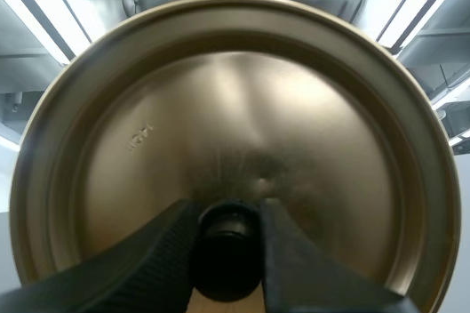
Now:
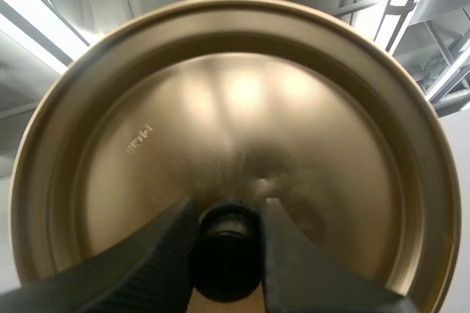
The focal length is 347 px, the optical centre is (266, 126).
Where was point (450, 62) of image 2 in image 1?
hidden
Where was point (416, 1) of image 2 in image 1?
[402, 46]
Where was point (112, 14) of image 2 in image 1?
out of view
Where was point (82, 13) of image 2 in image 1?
out of view
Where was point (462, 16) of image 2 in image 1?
[437, 72]
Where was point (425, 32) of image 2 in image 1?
hidden
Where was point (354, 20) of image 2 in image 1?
hidden
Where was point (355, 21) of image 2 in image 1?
hidden
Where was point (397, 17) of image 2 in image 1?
hidden
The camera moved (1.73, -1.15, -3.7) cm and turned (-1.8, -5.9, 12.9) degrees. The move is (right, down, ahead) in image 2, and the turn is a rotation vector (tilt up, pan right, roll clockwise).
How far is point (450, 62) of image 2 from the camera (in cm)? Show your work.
Same point in image 1: hidden, so can't triangulate
Depth ≈ 387.8 cm
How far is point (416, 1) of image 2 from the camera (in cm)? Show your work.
Same point in image 1: (402, 46)
Lens distortion: small
Without the rotation = (402, 46) rotated by (1.8, 5.9, -12.9) degrees = (422, -3)
Parallax in x = 422 − 416 = 6 px, too small to triangulate
Depth ≈ 205.8 cm
